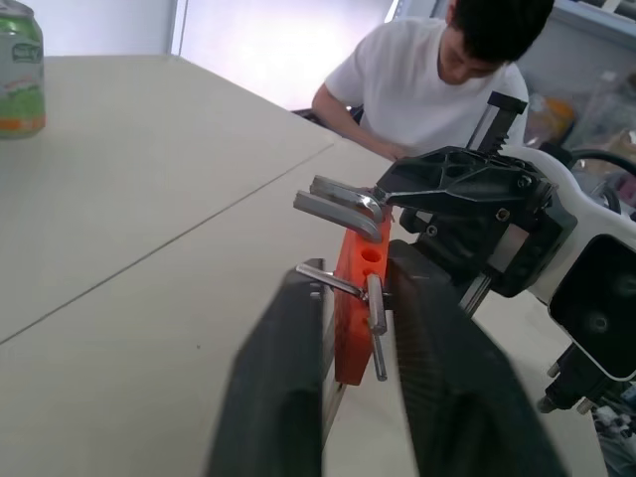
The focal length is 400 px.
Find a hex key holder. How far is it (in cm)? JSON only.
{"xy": [357, 299], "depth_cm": 9.2}
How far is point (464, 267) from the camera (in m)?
0.16
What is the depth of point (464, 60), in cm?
78.9
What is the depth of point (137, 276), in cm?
28.3
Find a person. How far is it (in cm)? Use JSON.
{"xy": [437, 80], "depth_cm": 84.8}
